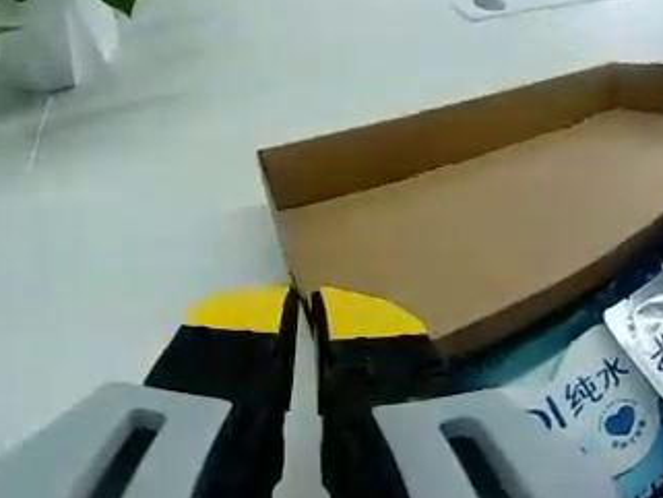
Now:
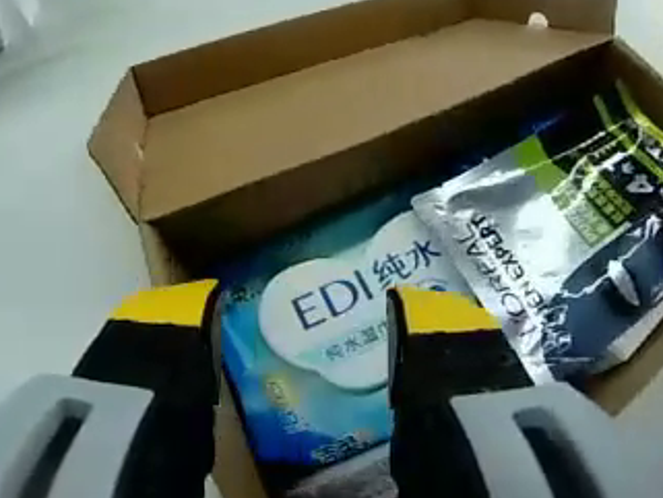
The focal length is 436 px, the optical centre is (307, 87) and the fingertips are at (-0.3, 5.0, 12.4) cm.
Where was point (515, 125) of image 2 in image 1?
out of view
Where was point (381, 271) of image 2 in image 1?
[573, 396]
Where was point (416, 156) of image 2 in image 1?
[605, 267]
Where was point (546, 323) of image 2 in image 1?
out of view
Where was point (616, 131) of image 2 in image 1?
out of view
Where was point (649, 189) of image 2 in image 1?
out of view
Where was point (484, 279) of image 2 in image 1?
out of view
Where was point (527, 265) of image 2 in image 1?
out of view
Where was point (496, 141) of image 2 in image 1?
out of view
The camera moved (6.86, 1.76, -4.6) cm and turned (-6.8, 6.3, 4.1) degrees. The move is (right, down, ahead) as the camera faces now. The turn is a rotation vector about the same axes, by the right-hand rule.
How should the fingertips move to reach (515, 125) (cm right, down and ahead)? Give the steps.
In image 1: out of view, so can't triangulate
Estimated depth: about 23.4 cm
Right of the camera: about 12.1 cm
Down from the camera: about 2.2 cm
Offset = (right, down, depth) - fingertips = (12.1, 2.2, 23.4) - (-0.3, 5.0, 12.4) = (12.4, -2.8, 11.0) cm
Is that point where the fingertips would close? no
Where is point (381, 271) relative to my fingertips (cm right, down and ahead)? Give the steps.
In image 1: (573, 396)
Lens distortion: too large to triangulate
Estimated depth: about 19.4 cm
Right of the camera: about 3.5 cm
Down from the camera: about 8.8 cm
Offset = (right, down, depth) - fingertips = (3.5, 8.8, 19.4) - (-0.3, 5.0, 12.4) = (3.8, 3.8, 7.0) cm
Is that point where the fingertips would close? no
